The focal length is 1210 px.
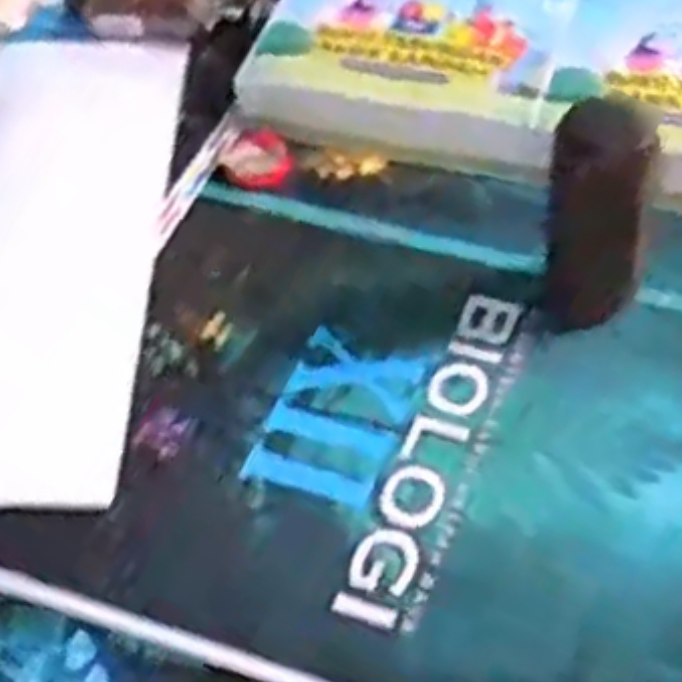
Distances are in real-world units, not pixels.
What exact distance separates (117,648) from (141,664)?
0.012 metres

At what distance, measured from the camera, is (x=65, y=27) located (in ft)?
2.175

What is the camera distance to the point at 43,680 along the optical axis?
441mm

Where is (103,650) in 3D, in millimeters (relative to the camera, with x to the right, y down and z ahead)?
(-86, 113, 447)

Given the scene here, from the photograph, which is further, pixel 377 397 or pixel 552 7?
pixel 552 7

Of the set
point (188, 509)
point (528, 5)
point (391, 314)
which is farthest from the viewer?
point (528, 5)

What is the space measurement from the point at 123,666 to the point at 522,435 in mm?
180

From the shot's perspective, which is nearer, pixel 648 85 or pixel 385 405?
pixel 385 405

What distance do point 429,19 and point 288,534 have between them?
0.992 feet

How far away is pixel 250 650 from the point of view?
1.456 ft

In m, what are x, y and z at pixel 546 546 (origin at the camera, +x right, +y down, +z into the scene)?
(0.079, 0.079, 0.461)

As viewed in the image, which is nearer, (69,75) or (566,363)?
(566,363)

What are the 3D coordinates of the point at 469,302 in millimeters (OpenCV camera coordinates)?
(58, -17, 537)

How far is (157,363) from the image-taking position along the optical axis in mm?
531

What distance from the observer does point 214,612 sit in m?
0.457

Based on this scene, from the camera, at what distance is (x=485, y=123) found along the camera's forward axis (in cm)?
59.4

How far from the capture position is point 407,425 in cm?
50.1

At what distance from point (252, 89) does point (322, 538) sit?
0.860 ft

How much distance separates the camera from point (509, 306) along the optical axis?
53.6 centimetres

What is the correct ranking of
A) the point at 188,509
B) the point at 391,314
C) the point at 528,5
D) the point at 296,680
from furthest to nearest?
the point at 528,5 > the point at 391,314 > the point at 188,509 > the point at 296,680

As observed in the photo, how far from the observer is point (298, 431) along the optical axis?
0.504 metres

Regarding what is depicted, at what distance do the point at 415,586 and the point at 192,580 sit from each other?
8.6cm

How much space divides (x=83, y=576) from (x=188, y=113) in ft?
0.878
